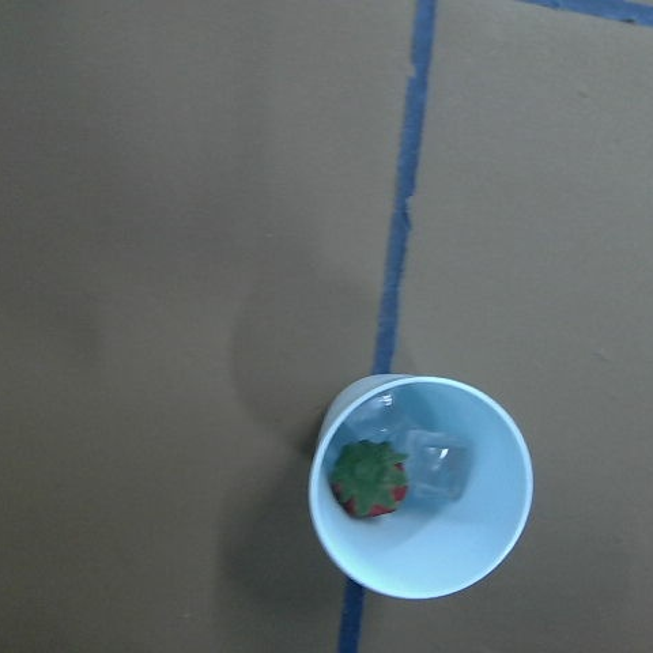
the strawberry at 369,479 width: 3.4 centimeters
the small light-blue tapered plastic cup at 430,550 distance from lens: 24.7 centimeters
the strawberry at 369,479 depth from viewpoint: 27.6 centimeters
